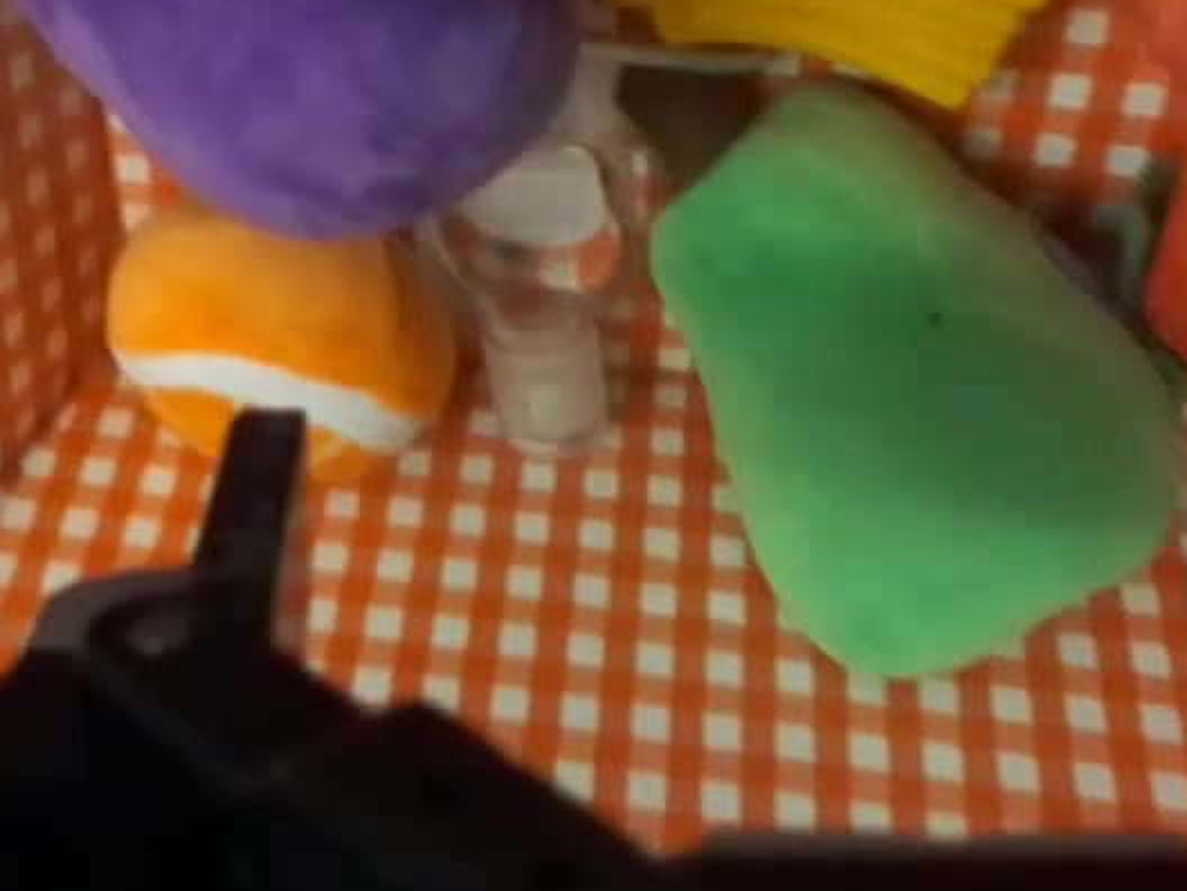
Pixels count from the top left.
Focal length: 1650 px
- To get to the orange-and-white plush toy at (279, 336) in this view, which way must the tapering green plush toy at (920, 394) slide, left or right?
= left
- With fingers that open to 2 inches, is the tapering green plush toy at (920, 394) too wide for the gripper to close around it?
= Yes
